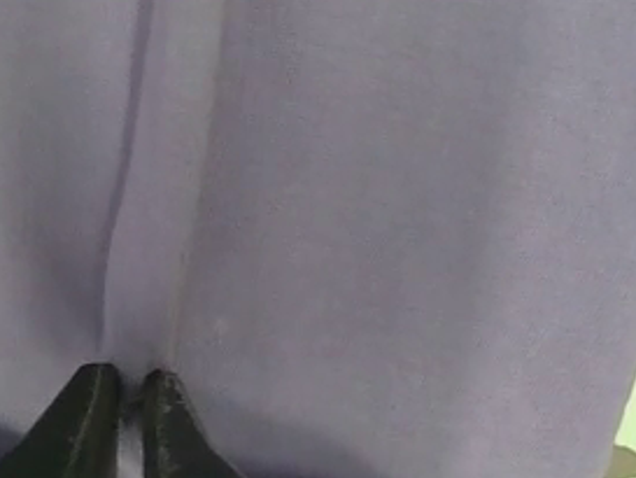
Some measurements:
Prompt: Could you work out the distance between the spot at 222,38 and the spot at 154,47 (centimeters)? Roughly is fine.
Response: 1 centimeter

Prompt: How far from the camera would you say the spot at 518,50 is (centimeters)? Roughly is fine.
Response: 14 centimeters

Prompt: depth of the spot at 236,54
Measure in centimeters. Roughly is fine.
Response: 14 centimeters

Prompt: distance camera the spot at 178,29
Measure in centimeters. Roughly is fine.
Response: 13 centimeters

